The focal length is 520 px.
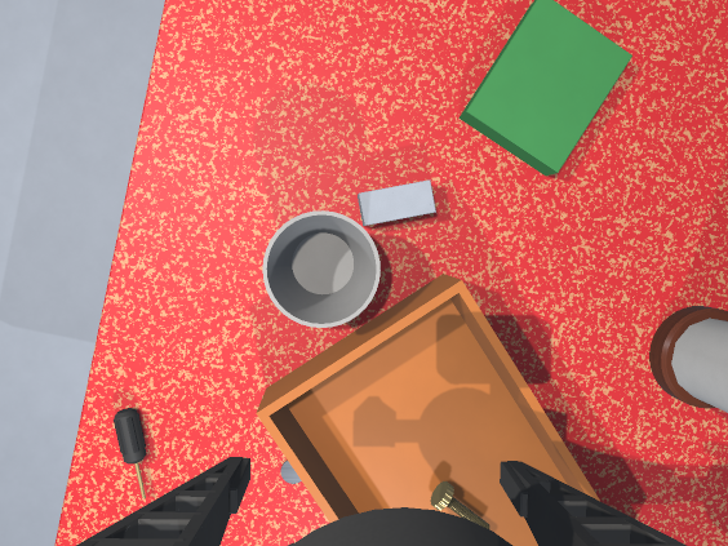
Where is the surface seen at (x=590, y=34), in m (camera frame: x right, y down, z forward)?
(0.188, -0.198, 0.432)

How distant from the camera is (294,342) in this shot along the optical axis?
462mm

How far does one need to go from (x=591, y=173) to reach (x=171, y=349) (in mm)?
403

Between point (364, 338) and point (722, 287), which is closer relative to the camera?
point (364, 338)

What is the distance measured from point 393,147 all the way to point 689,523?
0.446m

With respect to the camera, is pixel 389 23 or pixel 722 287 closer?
pixel 389 23

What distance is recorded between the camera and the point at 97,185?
4.229 feet

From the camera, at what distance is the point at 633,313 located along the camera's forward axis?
481mm

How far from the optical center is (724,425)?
0.494m

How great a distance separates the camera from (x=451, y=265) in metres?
0.466

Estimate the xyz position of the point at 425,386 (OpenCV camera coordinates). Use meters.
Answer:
(0.054, 0.101, 0.469)

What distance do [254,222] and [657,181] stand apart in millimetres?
362

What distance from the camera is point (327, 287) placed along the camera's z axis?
45.6cm

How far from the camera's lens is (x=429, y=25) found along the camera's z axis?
0.449 m

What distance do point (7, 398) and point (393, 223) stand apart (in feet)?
4.284

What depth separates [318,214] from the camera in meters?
0.376
